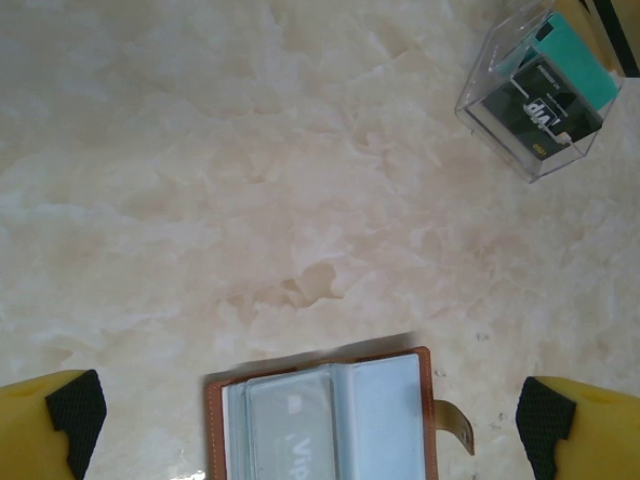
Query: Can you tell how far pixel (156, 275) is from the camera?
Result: Roughly 23.5 centimetres.
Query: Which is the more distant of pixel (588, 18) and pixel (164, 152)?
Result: Pixel (588, 18).
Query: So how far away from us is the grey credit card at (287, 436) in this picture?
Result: Roughly 25.3 centimetres.
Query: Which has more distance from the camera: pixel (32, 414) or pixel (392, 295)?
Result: Pixel (392, 295).
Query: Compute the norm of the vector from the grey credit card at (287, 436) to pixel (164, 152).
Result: Roughly 18.1 centimetres.
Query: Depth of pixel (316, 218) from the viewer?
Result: Roughly 28.4 centimetres.
